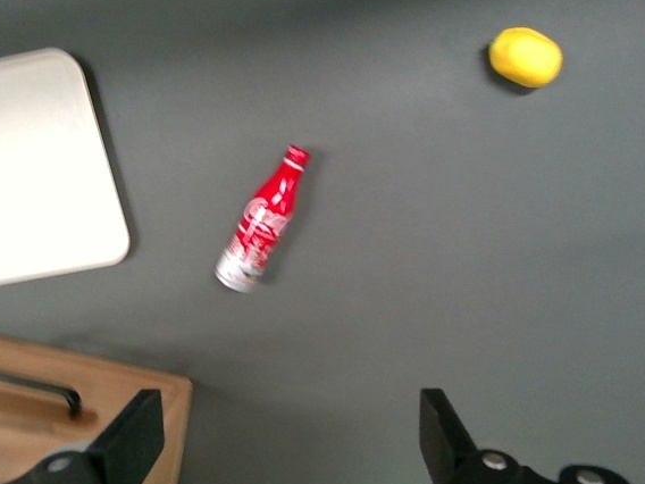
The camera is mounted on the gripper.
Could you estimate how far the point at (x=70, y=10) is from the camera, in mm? 511
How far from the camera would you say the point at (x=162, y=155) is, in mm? 548
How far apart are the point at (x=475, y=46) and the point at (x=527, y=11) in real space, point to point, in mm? 69
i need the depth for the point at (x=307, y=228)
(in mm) 570
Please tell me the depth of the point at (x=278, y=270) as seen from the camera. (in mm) 582
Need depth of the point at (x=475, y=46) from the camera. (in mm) 524
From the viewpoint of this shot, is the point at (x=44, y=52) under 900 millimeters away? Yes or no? yes
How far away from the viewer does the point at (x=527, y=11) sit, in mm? 516
